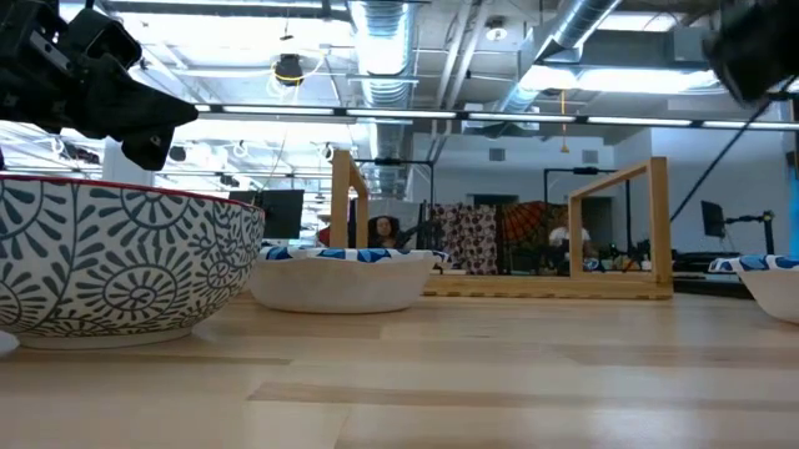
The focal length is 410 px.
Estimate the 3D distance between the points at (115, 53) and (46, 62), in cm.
8.9
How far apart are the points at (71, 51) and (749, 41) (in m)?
0.519
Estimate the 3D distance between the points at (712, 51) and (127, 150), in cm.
51.4
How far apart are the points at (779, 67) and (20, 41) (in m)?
0.509
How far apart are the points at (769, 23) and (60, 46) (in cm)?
54.1
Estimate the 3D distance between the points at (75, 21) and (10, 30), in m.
0.100
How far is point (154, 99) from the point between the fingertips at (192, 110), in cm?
3.2
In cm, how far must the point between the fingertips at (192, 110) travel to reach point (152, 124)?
3.8
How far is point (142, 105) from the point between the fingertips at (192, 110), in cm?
3.9
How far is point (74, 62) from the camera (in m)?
0.353
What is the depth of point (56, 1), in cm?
39.8
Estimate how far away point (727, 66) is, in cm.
26.5
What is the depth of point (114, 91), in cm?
36.0
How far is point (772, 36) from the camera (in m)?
0.250
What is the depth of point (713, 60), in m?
0.277
